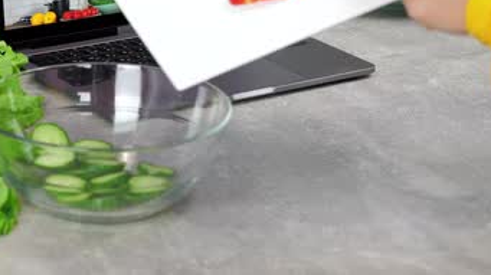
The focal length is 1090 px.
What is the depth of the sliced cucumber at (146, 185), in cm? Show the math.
Endpoints: (128, 184), (169, 184)
Actual span ~ 3.7 cm
Span in pixels = 169 - 128 = 41 px
Depth = focal length * actual span / span in pixels = 1090 * 3.7 / 41 = 98.4 cm
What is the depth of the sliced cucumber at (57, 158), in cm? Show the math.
Endpoints: (34, 157), (75, 157)
Actual span ~ 3.6 cm
Span in pixels = 75 - 34 = 41 px
Depth = focal length * actual span / span in pixels = 1090 * 3.6 / 41 = 95.7 cm
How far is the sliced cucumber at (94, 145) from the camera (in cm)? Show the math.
Endpoints: (73, 143), (112, 147)
Actual span ~ 3.7 cm
Span in pixels = sqrt((112 - 73)**2 + (147 - 143)**2) = 39 px
Depth = focal length * actual span / span in pixels = 1090 * 3.7 / 39 = 103.4 cm
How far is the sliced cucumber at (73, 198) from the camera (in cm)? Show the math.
Endpoints: (55, 197), (91, 196)
Actual span ~ 3.2 cm
Span in pixels = sqrt((91 - 55)**2 + (197 - 196)**2) = 36 px
Depth = focal length * actual span / span in pixels = 1090 * 3.2 / 36 = 96.9 cm
